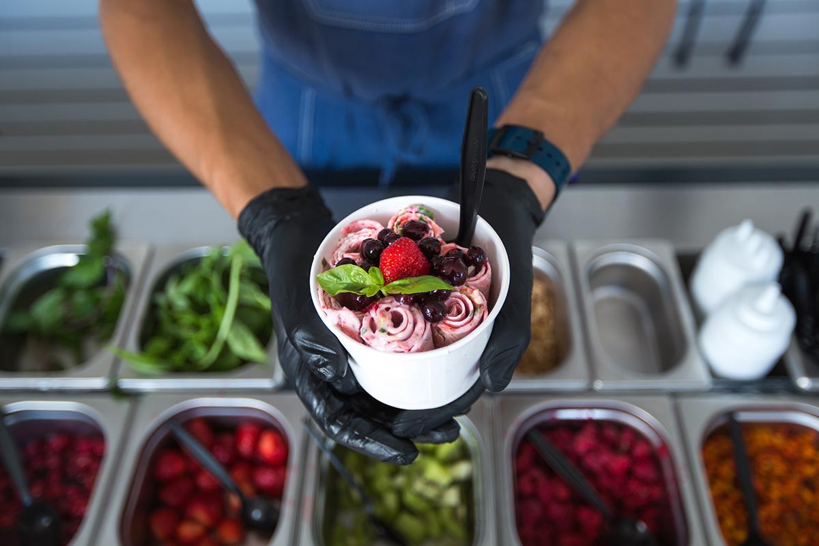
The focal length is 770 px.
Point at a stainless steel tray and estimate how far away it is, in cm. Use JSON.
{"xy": [188, 380], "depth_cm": 69.2}
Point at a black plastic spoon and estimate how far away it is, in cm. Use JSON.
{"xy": [471, 164], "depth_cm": 41.2}
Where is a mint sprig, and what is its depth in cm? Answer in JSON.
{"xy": [373, 282], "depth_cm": 39.5}
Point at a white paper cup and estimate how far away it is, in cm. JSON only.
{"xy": [430, 364], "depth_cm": 40.2}
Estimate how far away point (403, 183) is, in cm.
80.4
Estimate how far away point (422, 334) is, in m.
0.400
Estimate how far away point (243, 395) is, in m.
0.693
